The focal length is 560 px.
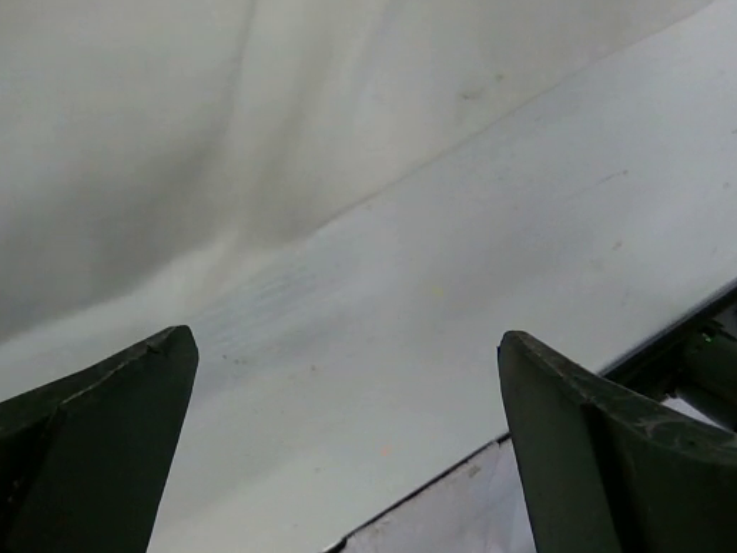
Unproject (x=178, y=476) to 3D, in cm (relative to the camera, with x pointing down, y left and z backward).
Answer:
(7.9, 7.5, -21.8)

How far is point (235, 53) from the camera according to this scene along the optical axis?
15.0 centimetres

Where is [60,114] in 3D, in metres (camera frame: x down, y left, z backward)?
(-0.039, 0.075, -0.135)

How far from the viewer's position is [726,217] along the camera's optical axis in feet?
1.220

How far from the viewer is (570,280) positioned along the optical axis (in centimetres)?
30.4

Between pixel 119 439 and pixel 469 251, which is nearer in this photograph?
pixel 119 439

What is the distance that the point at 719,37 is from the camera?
26.7 cm

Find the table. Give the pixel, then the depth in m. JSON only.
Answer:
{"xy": [589, 203], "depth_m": 0.277}

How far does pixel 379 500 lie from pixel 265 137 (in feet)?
0.737

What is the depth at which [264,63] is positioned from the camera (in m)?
0.156

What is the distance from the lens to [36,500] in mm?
81

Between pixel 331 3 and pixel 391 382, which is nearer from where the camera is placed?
pixel 331 3

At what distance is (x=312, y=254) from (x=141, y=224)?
61mm

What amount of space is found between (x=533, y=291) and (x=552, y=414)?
0.622 feet

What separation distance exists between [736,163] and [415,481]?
0.273 meters

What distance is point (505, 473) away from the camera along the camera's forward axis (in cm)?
38.0

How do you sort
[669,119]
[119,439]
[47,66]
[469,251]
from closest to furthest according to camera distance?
[119,439], [47,66], [469,251], [669,119]

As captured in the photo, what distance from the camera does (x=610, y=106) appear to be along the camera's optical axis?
0.248 metres
